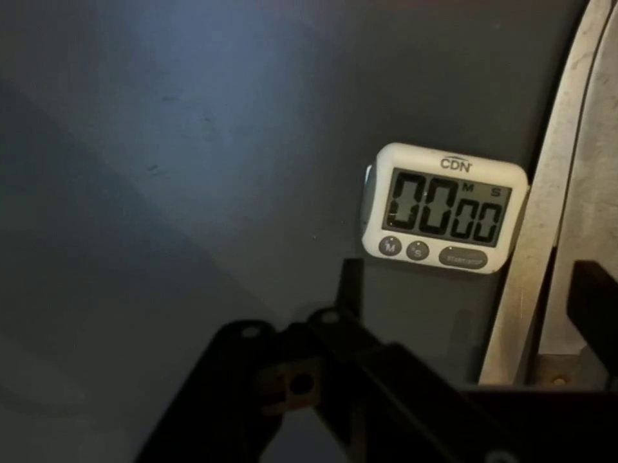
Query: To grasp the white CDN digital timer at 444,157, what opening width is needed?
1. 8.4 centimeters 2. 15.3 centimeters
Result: 1
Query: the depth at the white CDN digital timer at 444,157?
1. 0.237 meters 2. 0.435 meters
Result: 1
